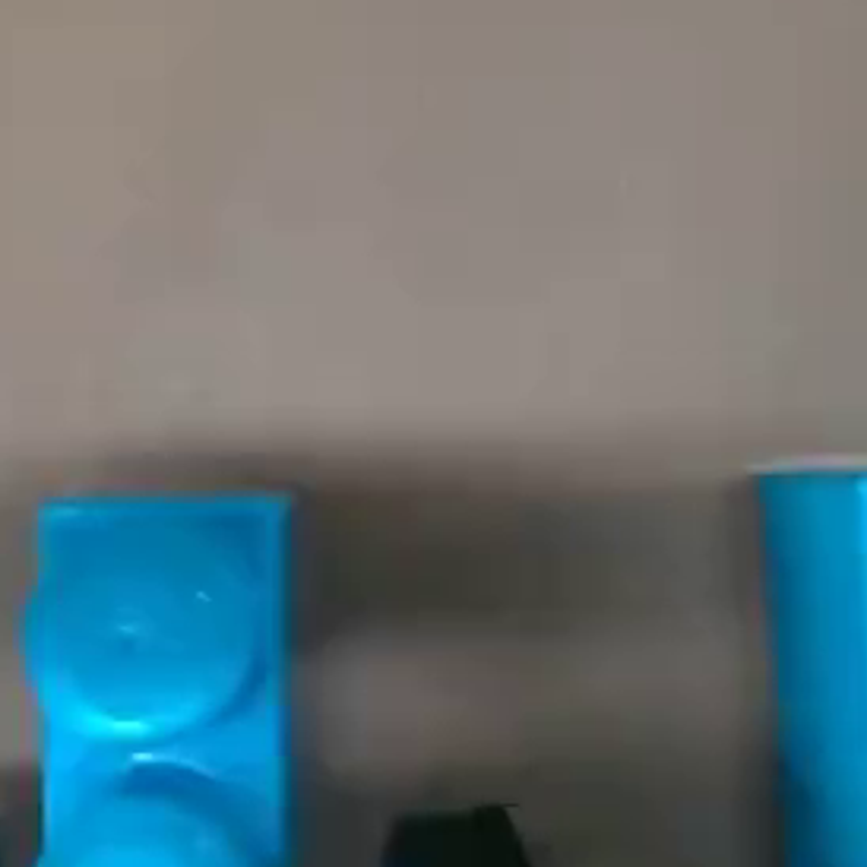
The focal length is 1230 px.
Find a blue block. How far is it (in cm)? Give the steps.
Pixel: (156, 624)
Endpoints: (41, 855), (288, 852)
Size in pixels = sqrt((288 - 41)**2 + (855 - 852)**2) = 247 px
Real size ~ 3.0 cm
Distance = focal length * real size / size in pixels = 1230 * 3.0 / 247 = 14.9 cm
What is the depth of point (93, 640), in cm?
14.3
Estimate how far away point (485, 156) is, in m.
0.190
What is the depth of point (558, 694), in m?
0.190
